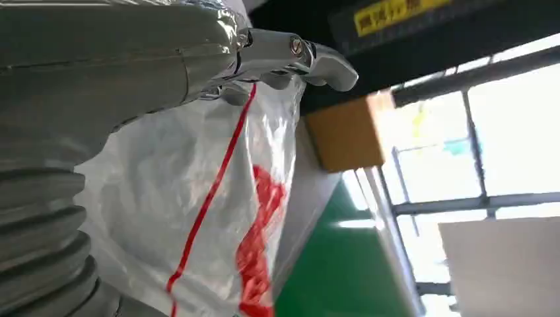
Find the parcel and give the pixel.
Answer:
(199, 218)

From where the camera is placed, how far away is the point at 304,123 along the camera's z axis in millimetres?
381
